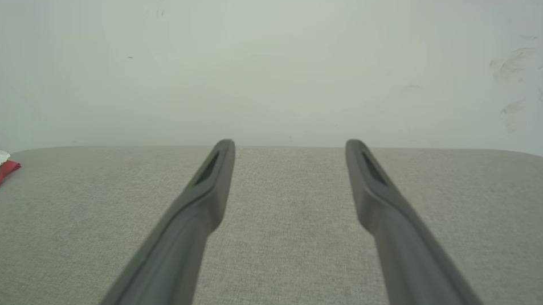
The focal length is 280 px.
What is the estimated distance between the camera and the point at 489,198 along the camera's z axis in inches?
12.99

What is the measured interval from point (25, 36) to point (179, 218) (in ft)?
3.152

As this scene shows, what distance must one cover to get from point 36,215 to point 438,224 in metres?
0.504

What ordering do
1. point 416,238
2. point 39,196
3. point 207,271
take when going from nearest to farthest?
point 416,238
point 207,271
point 39,196

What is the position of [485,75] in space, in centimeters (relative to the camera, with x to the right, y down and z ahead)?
(44.2, -15.7, 53.0)

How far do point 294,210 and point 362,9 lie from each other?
0.435 m

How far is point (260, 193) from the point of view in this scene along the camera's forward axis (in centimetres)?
37.7

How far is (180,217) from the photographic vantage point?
0.079 meters

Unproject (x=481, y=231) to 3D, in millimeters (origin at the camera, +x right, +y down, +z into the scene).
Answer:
(224, 85, 285)

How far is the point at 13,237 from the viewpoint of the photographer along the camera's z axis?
1.141 ft

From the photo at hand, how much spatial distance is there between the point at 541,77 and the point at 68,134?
120.5 cm

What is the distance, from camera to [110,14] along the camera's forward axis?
25.51 inches

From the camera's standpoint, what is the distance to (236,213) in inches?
13.60

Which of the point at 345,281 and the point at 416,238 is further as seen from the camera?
the point at 345,281

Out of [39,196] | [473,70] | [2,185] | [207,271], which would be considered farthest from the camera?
[473,70]

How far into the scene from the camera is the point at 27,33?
721 millimetres

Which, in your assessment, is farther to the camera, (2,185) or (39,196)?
(2,185)

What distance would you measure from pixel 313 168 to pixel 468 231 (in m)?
0.211

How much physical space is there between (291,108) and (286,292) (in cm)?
46.8

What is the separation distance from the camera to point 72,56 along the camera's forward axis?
2.371ft

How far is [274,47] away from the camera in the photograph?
0.600 m

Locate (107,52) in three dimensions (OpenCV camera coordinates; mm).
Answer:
(-410, -251, 695)

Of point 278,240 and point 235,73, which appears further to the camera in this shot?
point 235,73
